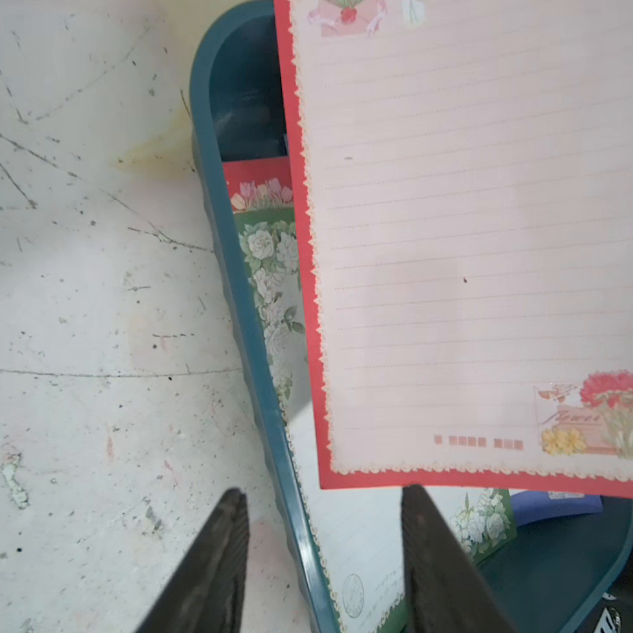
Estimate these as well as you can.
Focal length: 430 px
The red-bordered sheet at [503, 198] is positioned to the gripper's right.
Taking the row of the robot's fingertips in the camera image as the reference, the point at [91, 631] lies below it.
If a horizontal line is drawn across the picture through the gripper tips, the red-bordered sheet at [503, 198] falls above it.
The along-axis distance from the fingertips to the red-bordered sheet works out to 11.8 centimetres.
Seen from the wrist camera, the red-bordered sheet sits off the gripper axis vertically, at 2.8 centimetres up.
